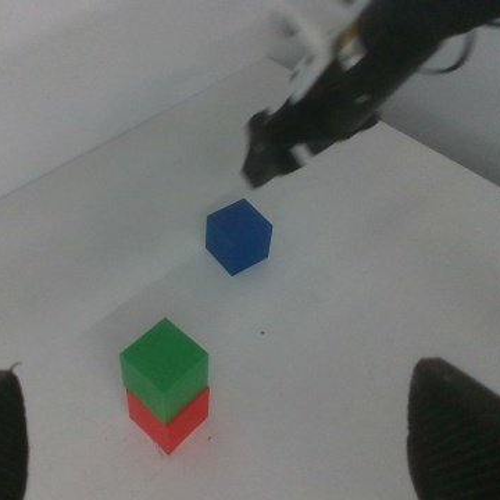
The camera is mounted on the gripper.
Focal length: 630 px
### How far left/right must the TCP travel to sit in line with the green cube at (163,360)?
0.028 meters left

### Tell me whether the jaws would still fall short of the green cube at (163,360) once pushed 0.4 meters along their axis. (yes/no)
no

